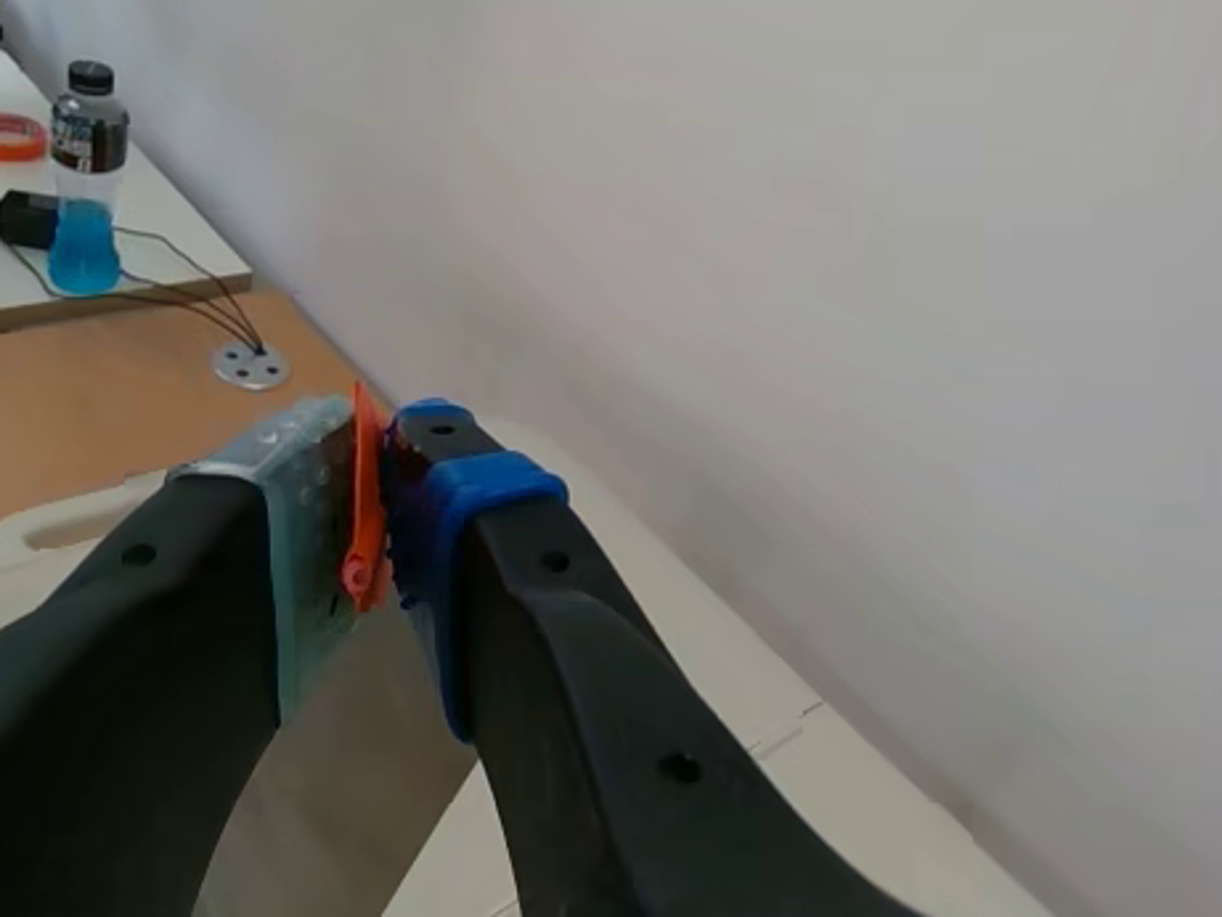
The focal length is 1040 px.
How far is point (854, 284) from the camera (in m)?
0.63
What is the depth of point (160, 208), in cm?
119.1
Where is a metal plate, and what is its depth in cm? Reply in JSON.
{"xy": [255, 369], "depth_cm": 101.1}
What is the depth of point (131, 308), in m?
1.04
